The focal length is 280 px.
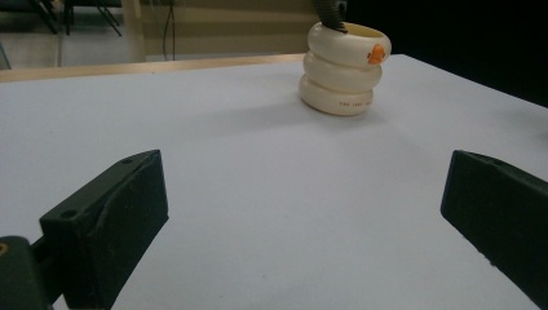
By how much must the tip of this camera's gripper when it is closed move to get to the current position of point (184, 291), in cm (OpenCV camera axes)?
(-6.1, 7.6, 4.8)

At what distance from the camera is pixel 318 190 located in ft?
0.812

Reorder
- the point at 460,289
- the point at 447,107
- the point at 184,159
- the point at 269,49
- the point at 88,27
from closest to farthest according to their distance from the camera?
the point at 460,289, the point at 184,159, the point at 447,107, the point at 269,49, the point at 88,27

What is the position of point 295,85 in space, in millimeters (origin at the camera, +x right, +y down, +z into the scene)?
(33, -108, 437)

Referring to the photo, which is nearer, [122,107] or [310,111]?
[122,107]

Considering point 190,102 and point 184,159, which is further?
point 190,102

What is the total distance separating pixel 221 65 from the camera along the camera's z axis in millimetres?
524

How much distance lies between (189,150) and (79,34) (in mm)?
3225

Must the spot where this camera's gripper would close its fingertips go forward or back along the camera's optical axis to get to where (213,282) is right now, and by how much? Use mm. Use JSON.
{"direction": "forward", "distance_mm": 55}

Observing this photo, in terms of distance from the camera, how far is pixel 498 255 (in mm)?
75

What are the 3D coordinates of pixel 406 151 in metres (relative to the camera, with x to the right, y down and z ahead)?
(0.152, -0.004, 0.321)

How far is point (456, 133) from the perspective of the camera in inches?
14.89

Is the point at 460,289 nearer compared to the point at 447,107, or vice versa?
the point at 460,289

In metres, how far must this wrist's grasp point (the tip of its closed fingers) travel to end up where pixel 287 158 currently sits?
0.168

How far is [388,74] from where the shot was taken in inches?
21.61

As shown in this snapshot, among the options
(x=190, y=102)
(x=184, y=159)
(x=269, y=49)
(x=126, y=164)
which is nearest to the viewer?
(x=126, y=164)

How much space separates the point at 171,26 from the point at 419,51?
1.229m

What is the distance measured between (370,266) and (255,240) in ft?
0.263

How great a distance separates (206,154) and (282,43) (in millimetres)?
1709

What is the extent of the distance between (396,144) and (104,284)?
1.082 ft

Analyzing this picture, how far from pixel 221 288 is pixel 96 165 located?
0.508 feet

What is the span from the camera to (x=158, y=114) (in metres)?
0.316

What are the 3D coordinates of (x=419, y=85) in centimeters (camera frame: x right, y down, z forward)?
(26.8, -12.8, 51.5)

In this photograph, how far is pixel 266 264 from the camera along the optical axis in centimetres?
18.1

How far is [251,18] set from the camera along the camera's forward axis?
1.626 metres

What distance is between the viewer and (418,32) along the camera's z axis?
50.77 inches

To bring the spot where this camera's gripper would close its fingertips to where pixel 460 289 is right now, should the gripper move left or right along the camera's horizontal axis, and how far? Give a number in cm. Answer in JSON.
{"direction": "right", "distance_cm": 11.4}
